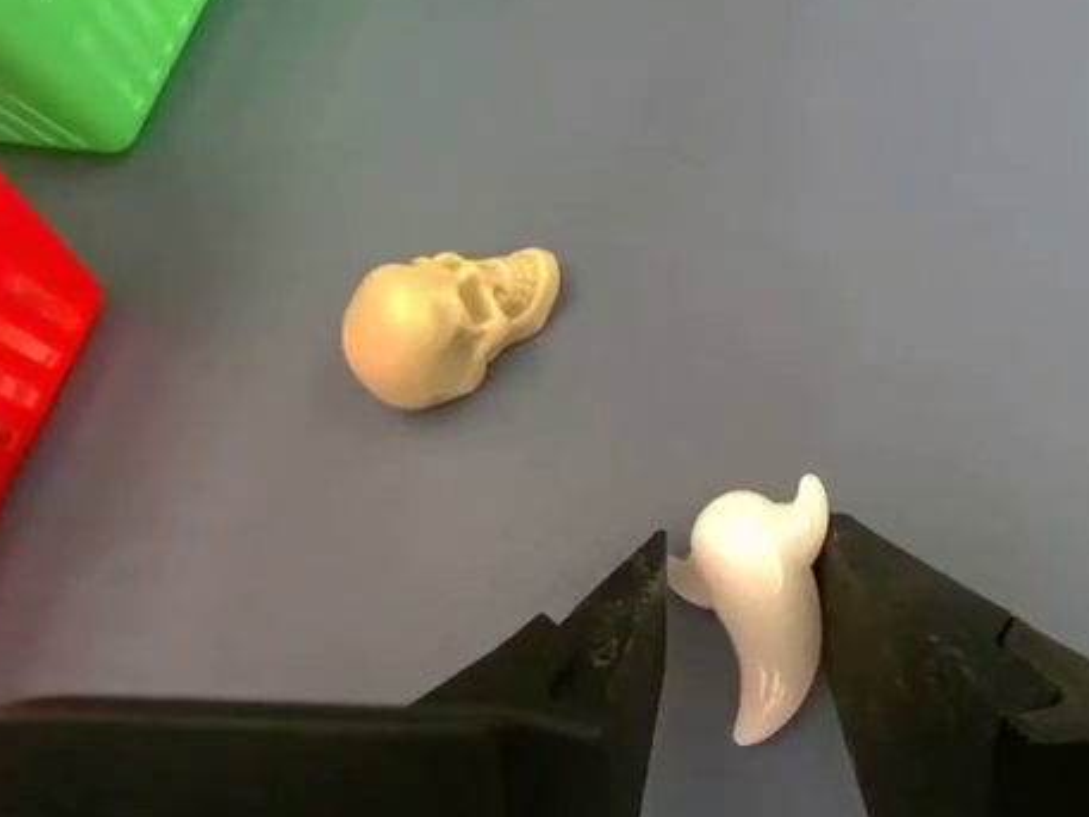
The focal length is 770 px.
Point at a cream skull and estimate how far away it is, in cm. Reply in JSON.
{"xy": [444, 308], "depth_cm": 11.3}
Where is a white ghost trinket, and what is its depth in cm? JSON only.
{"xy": [739, 575], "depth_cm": 10.0}
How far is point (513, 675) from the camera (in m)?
0.063
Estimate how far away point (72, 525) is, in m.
0.130
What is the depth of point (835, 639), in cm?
9.5
